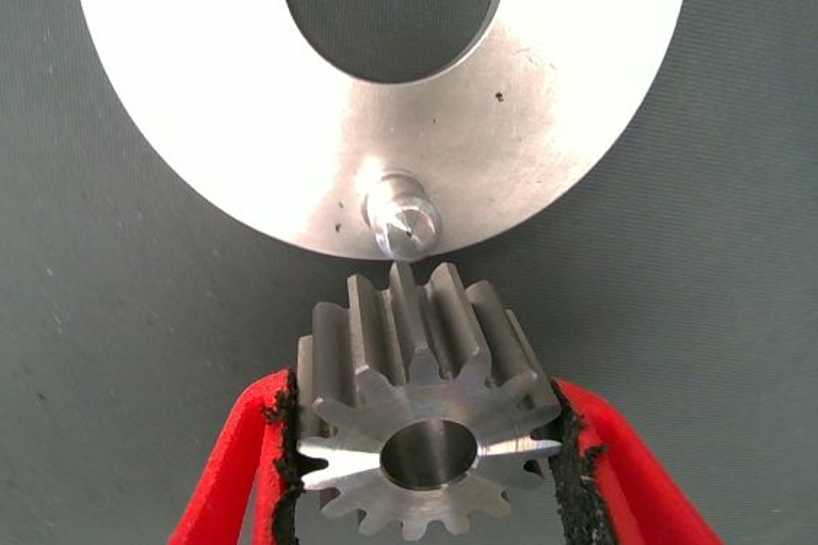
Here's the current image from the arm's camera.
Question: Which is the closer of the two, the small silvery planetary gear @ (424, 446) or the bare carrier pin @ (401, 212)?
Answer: small silvery planetary gear

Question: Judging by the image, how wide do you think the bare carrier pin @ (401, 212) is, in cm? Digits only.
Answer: 1.4

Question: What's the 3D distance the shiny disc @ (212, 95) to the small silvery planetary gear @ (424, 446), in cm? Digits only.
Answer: 8.9

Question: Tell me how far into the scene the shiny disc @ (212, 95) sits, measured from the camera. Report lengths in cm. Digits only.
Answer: 12.8

